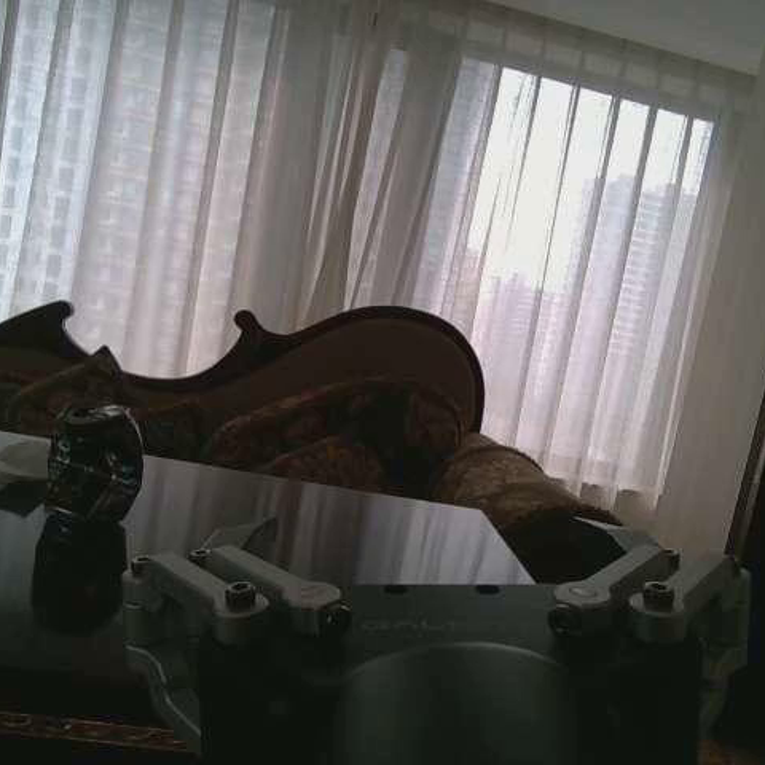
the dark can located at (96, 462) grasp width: 7.7 cm
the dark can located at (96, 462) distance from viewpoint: 50.9 cm
